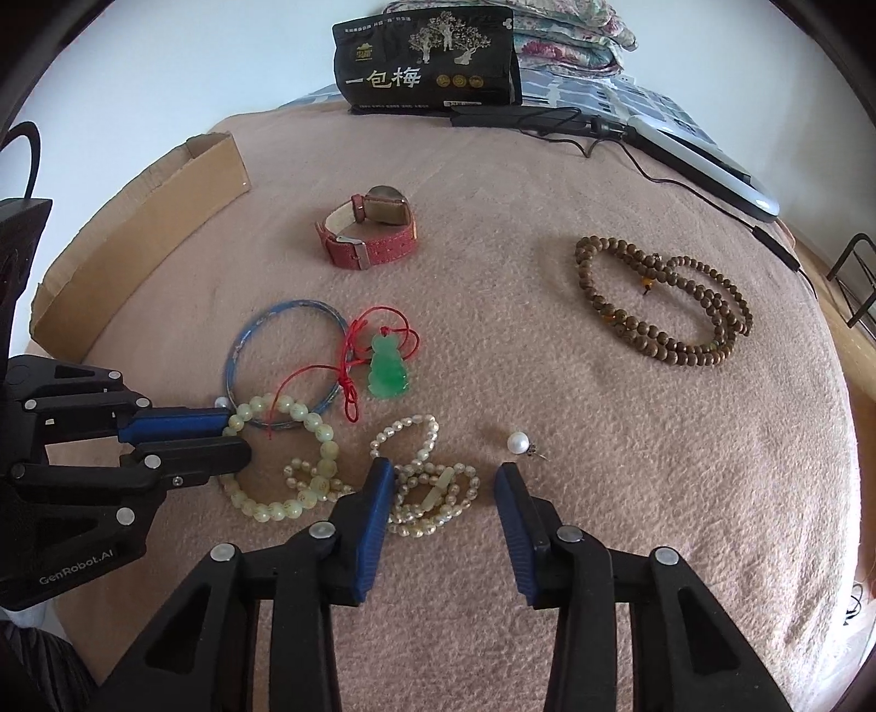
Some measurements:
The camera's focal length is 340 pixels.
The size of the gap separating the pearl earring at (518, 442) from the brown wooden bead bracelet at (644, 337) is 7 centimeters.
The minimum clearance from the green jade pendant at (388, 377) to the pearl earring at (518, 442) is 5 centimeters.
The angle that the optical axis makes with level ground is 57°.
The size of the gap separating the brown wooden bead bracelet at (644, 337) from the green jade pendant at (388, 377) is 9 centimeters.
